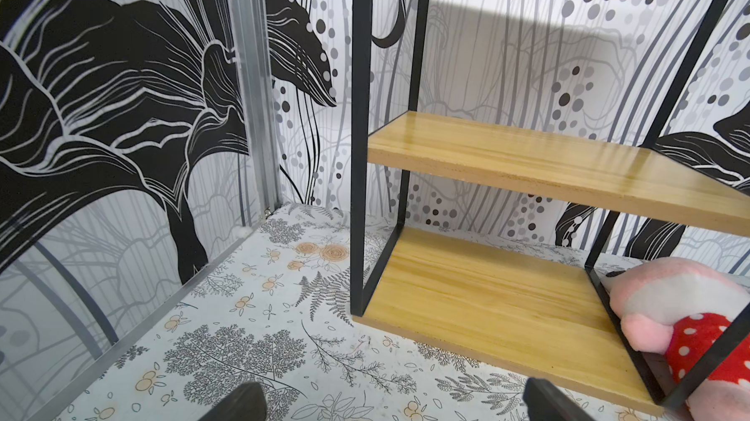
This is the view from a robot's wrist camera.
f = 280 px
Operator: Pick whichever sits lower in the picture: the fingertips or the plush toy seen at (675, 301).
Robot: the fingertips
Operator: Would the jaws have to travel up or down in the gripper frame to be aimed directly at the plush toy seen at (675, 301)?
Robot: down
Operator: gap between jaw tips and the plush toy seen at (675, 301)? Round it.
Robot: 13 inches
